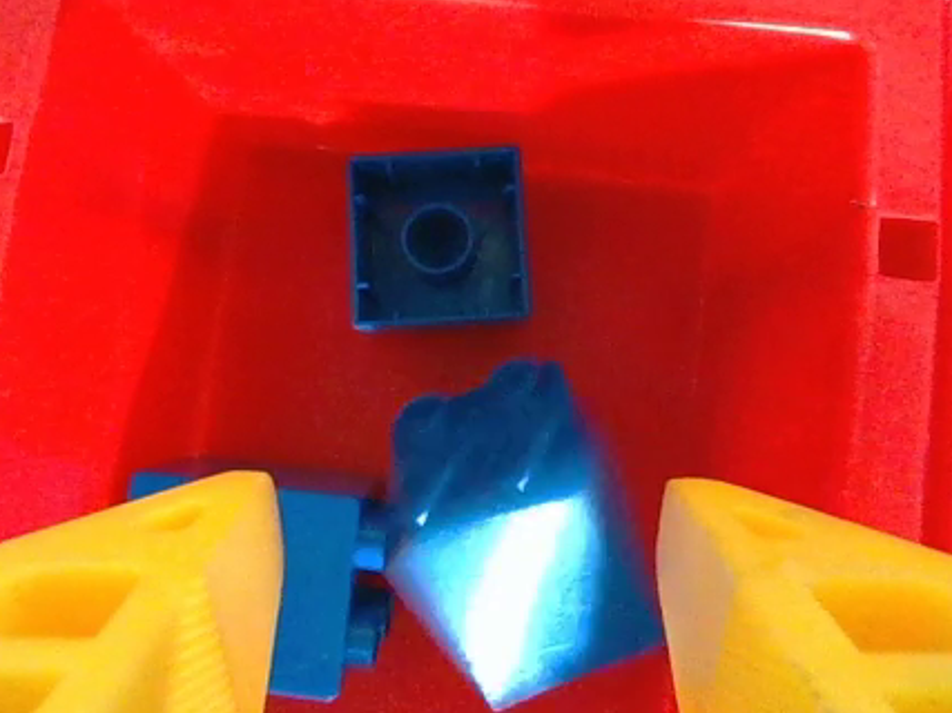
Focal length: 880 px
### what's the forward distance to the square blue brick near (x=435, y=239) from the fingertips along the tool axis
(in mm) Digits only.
77

